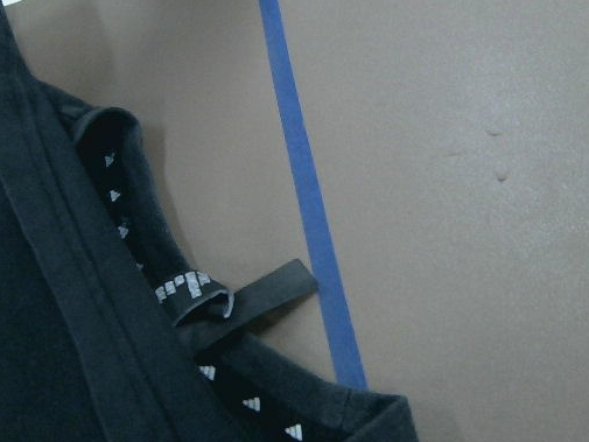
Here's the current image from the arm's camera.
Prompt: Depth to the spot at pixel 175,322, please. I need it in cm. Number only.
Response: 20.1

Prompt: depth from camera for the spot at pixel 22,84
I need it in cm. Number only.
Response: 27.3

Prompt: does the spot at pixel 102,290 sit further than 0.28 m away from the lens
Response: nope

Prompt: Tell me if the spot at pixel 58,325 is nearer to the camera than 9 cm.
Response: nope

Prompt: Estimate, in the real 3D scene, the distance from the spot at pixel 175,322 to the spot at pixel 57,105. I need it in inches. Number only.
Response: 5.5

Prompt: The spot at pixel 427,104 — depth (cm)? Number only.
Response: 23.0

